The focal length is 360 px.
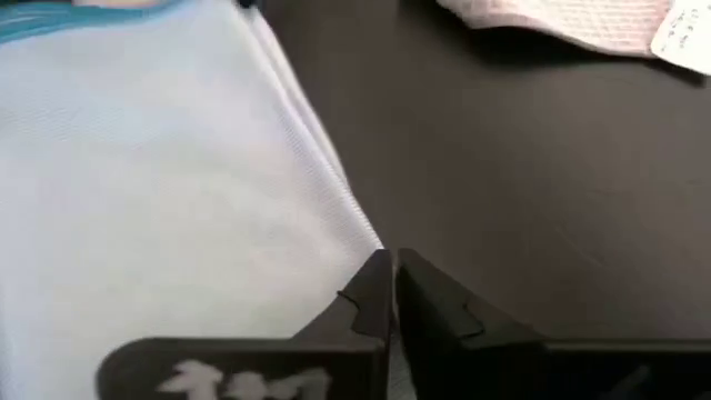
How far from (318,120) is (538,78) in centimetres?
11.4

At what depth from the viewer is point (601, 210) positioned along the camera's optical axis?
142 mm

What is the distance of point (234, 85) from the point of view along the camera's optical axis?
157mm

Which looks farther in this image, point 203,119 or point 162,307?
point 203,119

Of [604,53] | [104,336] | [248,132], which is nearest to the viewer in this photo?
[104,336]

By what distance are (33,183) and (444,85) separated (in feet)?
0.57

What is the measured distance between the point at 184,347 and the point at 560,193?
14.8 centimetres

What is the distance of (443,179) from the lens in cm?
14.4

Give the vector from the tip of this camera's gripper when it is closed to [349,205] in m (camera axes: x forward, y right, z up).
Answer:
(0.023, -0.014, 0.018)

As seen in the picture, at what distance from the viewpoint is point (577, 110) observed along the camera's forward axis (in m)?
0.17

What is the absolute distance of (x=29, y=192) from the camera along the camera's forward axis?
130 mm

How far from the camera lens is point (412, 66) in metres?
0.18

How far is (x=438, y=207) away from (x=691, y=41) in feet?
0.60

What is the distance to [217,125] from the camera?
5.80 inches

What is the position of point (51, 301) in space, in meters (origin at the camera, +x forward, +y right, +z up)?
(0.114, -0.098, -0.032)

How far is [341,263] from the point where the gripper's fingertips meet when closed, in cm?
2.1

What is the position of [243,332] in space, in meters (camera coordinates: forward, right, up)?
(0.113, -0.036, -0.041)

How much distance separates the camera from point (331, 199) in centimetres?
13.3

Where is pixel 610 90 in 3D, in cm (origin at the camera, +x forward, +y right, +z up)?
(17.9, 12.7, 5.6)

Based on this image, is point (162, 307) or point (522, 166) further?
point (522, 166)

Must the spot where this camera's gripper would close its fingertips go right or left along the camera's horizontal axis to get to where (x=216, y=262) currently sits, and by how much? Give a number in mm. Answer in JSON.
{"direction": "left", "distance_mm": 59}

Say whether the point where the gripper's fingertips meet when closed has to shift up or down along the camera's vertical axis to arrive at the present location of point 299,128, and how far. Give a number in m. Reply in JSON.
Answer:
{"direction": "up", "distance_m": 0.049}

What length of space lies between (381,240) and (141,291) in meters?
0.08

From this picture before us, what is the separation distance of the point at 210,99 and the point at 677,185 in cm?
20.2

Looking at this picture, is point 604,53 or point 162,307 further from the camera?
point 604,53

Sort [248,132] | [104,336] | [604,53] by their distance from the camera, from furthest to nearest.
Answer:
[604,53] > [248,132] > [104,336]

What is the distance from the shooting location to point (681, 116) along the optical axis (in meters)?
0.17
